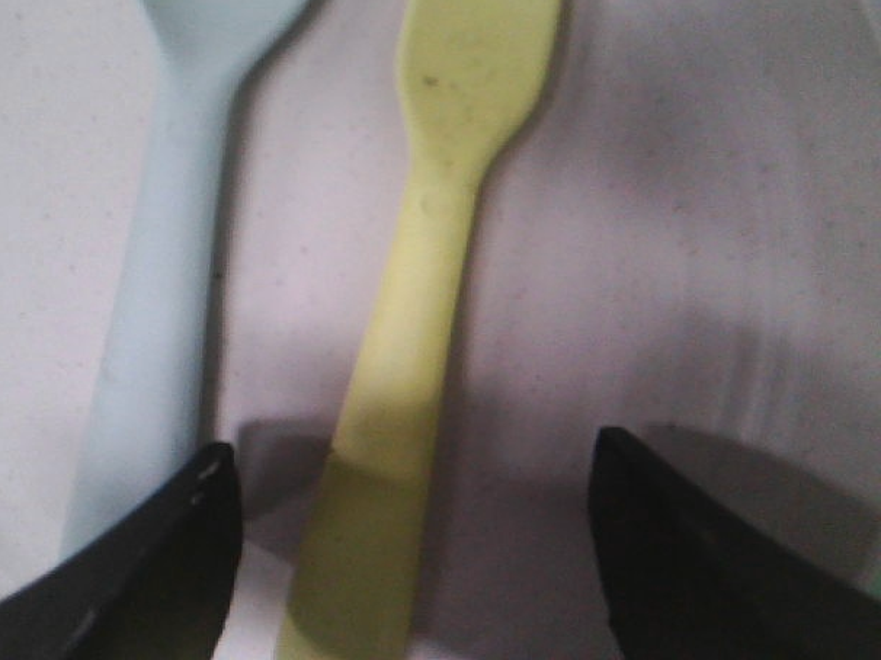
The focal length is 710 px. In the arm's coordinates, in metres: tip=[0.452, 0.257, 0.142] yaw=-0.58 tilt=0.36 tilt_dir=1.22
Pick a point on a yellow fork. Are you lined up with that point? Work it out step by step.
Yellow fork: at (481, 19)
Where the gripper would land: (430, 486)
Error right in the image ≈ 0.009 m
Error up in the image ≈ 0.078 m
Image right, in the arm's axes = (cos(yaw), sin(yaw)) = (cos(-0.58), sin(-0.58)) = (0.836, -0.548)
Image up, in the arm's axes = (-sin(yaw), cos(yaw)) = (0.548, 0.836)
Move = error right × image right + error up × image up = 0.009 × (0.836, -0.548) + 0.078 × (0.548, 0.836) = (0.050, 0.060) m
New position = tip + move = (0.452, 0.257) + (0.050, 0.060) = (0.502, 0.317) m
Length of the move = √(0.050² + 0.060²) = 0.078 m
Lined up (within 0.02 m)? 0.078 ≥ 0.02, so no
